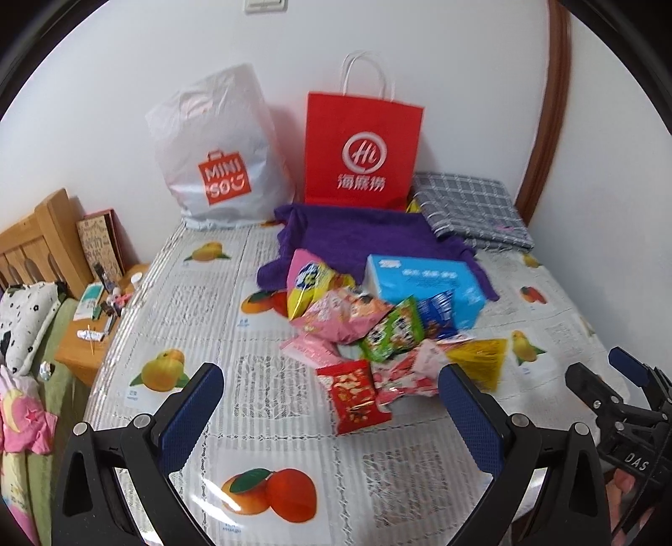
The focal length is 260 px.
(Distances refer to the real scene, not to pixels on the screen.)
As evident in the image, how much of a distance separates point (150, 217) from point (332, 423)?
0.70 meters

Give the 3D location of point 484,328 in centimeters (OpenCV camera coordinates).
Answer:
(22.9, 5.4, 33.7)

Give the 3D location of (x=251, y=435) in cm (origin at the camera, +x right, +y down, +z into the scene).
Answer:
(-7.5, 13.5, 20.8)

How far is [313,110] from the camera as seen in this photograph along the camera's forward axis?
0.38m

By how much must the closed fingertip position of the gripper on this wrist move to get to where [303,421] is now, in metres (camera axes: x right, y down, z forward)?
(-0.027, 0.089, 0.094)

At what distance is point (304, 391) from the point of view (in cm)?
25.0

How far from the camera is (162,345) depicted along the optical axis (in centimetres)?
27.0

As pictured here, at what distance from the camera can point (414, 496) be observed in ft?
0.56

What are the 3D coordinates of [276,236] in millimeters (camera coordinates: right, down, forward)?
(-102, -103, 468)

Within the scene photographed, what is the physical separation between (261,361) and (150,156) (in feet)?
1.93

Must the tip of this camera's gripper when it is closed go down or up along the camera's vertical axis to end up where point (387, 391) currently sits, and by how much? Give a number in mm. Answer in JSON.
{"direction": "down", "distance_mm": 59}

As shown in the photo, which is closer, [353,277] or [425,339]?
[425,339]

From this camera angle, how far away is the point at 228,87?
28.3 cm

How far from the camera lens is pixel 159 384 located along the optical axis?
0.748 ft

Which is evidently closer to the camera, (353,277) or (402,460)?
(402,460)

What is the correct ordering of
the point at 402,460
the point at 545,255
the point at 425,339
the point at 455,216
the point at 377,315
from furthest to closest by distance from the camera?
the point at 545,255 > the point at 455,216 > the point at 425,339 > the point at 377,315 > the point at 402,460

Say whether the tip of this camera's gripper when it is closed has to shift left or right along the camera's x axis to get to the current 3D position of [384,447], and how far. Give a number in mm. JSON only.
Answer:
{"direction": "right", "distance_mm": 50}

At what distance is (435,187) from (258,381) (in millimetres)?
587

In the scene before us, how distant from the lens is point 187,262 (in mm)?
390

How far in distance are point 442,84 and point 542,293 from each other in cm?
52.9

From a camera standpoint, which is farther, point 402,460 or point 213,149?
point 213,149

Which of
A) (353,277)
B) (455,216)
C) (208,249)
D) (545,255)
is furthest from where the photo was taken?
(545,255)

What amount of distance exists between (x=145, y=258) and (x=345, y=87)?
0.74 metres

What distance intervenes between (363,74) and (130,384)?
0.68 meters

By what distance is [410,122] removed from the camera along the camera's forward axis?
16.04 inches

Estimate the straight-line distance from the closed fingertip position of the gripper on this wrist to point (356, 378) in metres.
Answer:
0.12

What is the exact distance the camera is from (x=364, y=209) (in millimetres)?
517
